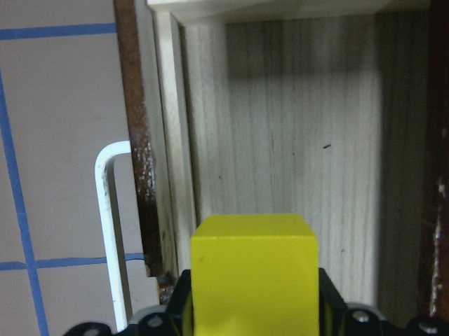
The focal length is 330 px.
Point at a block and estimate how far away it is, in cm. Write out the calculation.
Location: (255, 262)
Opposite edges: (191, 275), (318, 275)
Size in the image = 318 - 191 = 127 px
Physical size ≈ 4.9 cm
Distance = focal length * physical size / size in the image = 330 * 4.9 / 127 = 12.7 cm
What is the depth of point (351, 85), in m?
0.21
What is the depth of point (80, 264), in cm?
36.2
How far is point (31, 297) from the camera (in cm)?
36.6
